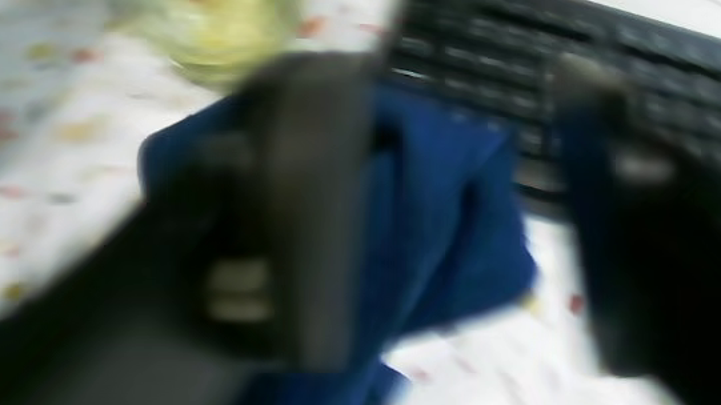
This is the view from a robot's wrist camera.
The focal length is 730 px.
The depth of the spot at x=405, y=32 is 15.8 inches.
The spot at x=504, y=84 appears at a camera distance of 15.6 inches.
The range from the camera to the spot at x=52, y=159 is 15.7 inches.
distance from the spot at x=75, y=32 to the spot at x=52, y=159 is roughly 3.0 inches
